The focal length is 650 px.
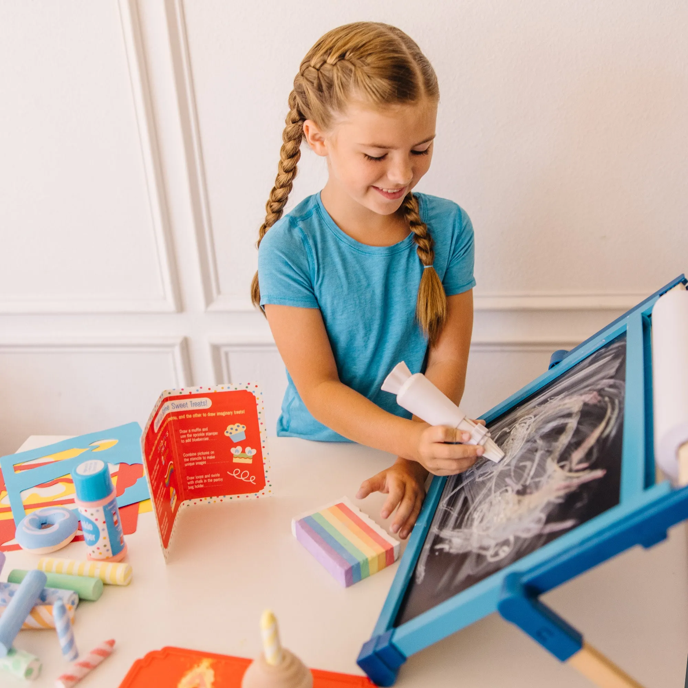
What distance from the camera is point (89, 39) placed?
1.33 metres

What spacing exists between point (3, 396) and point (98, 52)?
93 cm

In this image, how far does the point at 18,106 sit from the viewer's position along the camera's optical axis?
4.60 feet

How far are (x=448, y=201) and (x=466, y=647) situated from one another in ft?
2.26

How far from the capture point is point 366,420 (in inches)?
35.8

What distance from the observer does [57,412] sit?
5.73 feet

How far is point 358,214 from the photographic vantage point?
102 cm

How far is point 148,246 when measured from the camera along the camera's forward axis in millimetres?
1508

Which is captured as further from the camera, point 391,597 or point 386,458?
point 386,458

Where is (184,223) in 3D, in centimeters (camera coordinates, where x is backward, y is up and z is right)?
(-147, 27, -36)

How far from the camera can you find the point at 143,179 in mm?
1432

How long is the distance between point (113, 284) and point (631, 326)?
1.20m

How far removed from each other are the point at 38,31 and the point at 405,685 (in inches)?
54.3

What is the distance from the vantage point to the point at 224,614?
2.38 feet

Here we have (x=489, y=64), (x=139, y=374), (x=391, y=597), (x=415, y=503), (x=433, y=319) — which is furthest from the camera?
(x=139, y=374)

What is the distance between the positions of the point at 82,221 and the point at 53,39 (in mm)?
380

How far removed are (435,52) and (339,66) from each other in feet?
1.48

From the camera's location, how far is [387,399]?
1.12 m

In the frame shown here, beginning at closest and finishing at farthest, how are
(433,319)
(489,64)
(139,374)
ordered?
(433,319)
(489,64)
(139,374)

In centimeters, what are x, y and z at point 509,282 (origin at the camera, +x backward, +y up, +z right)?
(-141, 13, 36)

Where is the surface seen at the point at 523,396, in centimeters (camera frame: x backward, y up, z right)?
(-90, -7, 25)

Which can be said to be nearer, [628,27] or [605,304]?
[628,27]

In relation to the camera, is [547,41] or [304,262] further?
[547,41]
